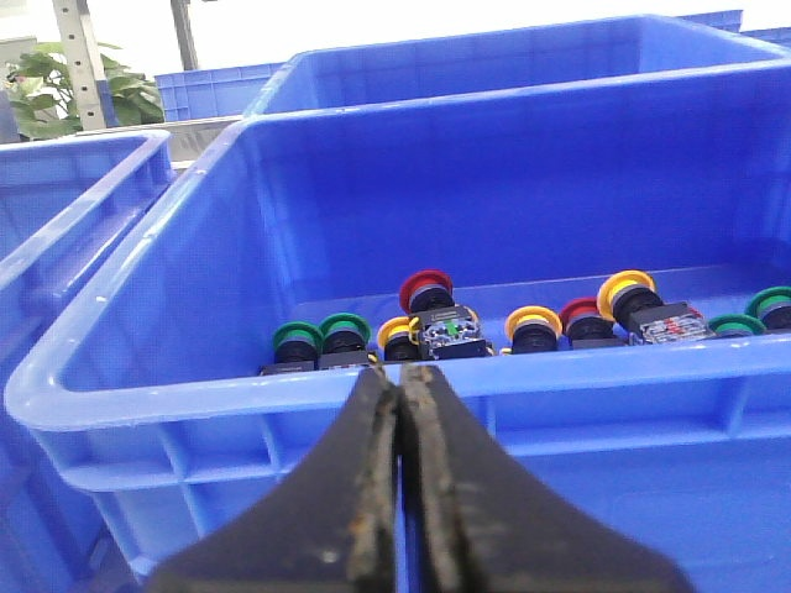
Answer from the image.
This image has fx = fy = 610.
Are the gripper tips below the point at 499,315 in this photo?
yes
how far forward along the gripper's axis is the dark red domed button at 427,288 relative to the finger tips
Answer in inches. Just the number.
10.7
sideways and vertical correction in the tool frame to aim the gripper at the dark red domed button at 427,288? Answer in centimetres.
right by 2.4 / down by 7.9
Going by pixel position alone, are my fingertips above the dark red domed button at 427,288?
no
